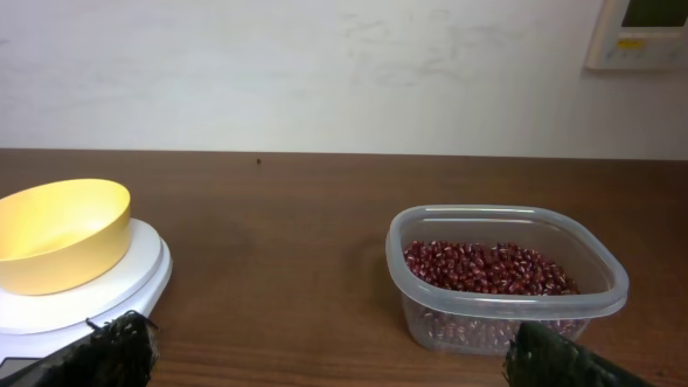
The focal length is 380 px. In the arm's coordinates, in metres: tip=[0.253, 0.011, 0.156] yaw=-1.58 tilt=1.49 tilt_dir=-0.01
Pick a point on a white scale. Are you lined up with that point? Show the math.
White scale: at (19, 326)
Going straight down, the gripper lands: below the image
Gap right in the image ~ -0.231 m
Gap up in the image ~ 0.124 m
Image right, in the arm's axes = (cos(yaw), sin(yaw)) = (cos(-1.58), sin(-1.58)) = (-0.009, -1.000)
Image up, in the arm's axes = (-sin(yaw), cos(yaw)) = (1.000, -0.009)
Move = gap right * image right + gap up * image up = -0.231 * (-0.009, -1.000) + 0.124 * (1.000, -0.009) = (0.126, 0.230) m
Target = tip + move = (0.253, 0.011) + (0.126, 0.230) = (0.379, 0.241) m
Length of the move = sqrt(0.126**2 + 0.230**2) = 0.262 m
Lined up (within 0.02 m)? 0.262 >= 0.02, so no
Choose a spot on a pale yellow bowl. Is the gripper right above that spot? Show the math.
Pale yellow bowl: at (48, 237)
Going straight down, the gripper lands: below the image
Gap right in the image ~ -0.266 m
Gap up in the image ~ 0.215 m
Image right, in the arm's axes = (cos(yaw), sin(yaw)) = (cos(-1.58), sin(-1.58)) = (-0.009, -1.000)
Image up, in the arm's axes = (-sin(yaw), cos(yaw)) = (1.000, -0.009)
Move = gap right * image right + gap up * image up = -0.266 * (-0.009, -1.000) + 0.215 * (1.000, -0.009) = (0.217, 0.264) m
Target = tip + move = (0.253, 0.011) + (0.217, 0.264) = (0.470, 0.275) m
Length of the move = sqrt(0.217**2 + 0.264**2) = 0.342 m
Lined up (within 0.02 m)? 0.342 >= 0.02, so no
